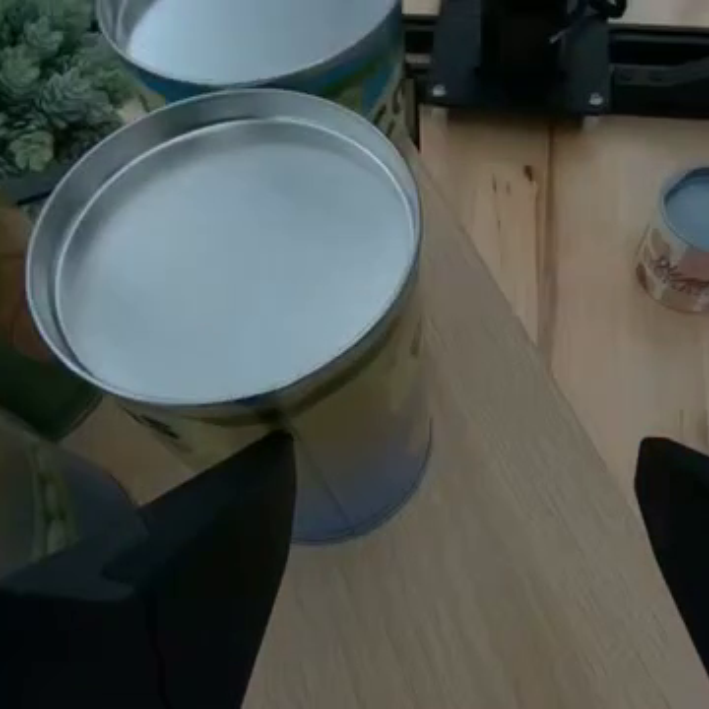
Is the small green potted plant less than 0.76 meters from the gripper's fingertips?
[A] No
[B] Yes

[B] Yes

